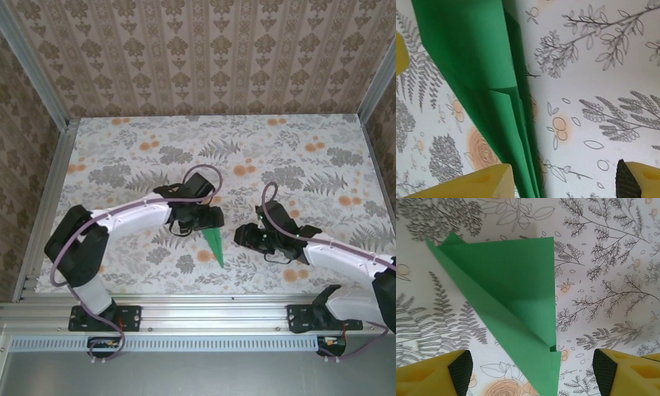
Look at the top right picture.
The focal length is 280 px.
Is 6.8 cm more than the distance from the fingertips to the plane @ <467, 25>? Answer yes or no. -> no
